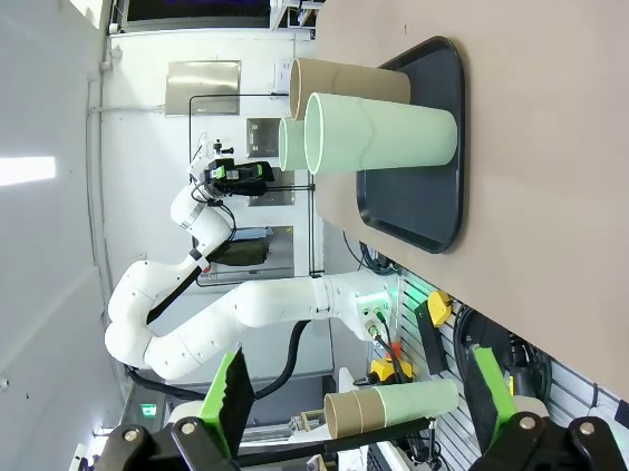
Measure the width of the mint cup at column 352, row 133 from the image. Use cm. Digits only.
Answer:
7.3
Which lies at a shorter distance from the camera: the mint cup at column 352, row 133 or the tan cup at column 310, row 75?
Answer:
mint cup
camera to the tray at column 417, row 205 distance pls
Use cm. Digits only.
Answer:
53.8
